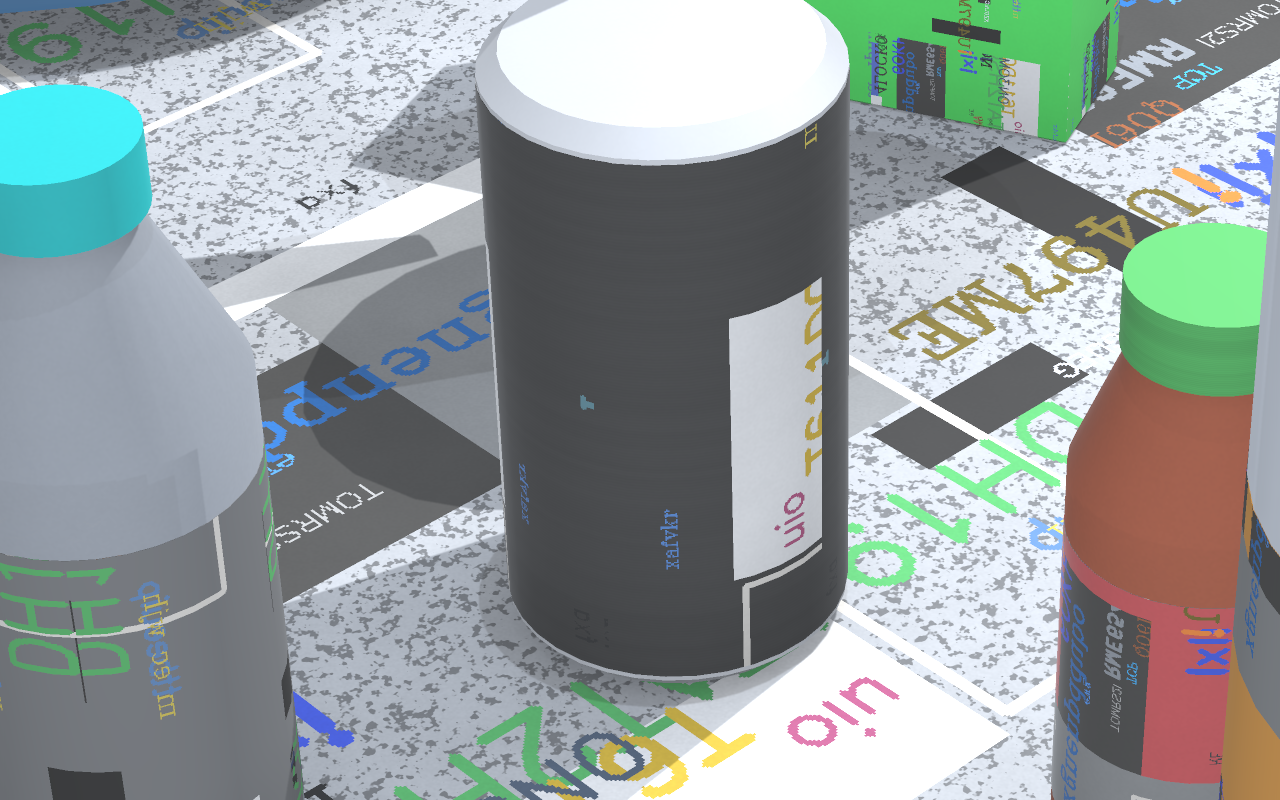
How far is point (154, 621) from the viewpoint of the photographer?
57.2cm

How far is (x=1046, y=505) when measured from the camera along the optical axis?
715 millimetres

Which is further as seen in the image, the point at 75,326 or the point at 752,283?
the point at 752,283

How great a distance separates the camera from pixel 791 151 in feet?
2.004

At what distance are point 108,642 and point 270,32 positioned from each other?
0.337m

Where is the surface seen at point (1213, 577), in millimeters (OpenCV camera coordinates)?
(91, 28, 568)

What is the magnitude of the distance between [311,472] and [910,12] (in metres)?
0.191

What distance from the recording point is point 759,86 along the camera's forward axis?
613mm

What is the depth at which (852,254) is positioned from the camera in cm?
79.2

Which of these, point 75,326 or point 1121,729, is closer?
point 75,326

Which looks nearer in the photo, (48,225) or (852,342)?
(48,225)

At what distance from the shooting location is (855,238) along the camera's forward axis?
0.798 metres

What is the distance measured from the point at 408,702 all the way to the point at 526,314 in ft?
0.277

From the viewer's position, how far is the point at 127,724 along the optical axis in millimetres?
581

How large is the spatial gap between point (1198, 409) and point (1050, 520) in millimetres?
153

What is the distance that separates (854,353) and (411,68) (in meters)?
0.162

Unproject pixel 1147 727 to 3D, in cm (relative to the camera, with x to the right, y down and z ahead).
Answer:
(8.4, 5.4, 58.9)

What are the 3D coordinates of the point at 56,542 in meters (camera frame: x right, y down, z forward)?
(-0.091, 0.022, 0.559)

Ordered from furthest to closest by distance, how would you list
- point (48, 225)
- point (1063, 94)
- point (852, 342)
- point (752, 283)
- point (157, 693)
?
1. point (1063, 94)
2. point (852, 342)
3. point (752, 283)
4. point (157, 693)
5. point (48, 225)

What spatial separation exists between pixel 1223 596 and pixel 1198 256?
0.055 metres

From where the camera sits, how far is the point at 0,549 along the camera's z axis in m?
0.563

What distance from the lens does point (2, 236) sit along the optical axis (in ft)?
1.782

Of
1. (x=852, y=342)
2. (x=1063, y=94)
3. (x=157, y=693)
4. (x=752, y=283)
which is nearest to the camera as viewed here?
(x=157, y=693)
